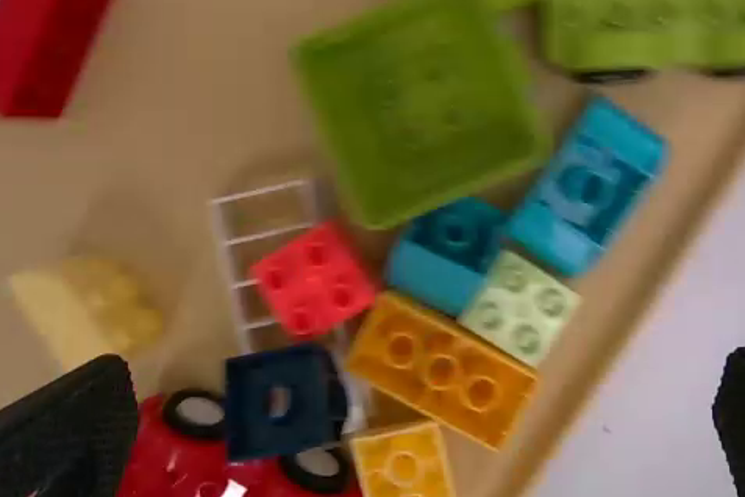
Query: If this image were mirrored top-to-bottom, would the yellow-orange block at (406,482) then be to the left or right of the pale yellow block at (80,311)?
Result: right
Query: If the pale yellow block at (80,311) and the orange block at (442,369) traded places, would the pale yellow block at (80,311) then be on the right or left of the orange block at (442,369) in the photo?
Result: right
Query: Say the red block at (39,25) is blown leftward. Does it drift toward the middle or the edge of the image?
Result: the edge
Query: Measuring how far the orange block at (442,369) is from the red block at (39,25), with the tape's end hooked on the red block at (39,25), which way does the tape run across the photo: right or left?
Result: right
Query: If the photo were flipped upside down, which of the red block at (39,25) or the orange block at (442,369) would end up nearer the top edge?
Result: the orange block
